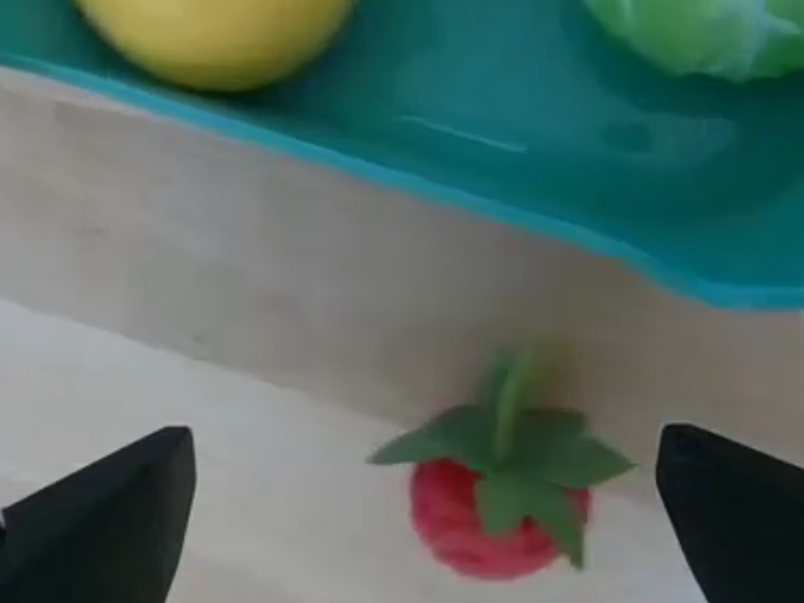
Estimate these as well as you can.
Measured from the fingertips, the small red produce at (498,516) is 0.5 in away.
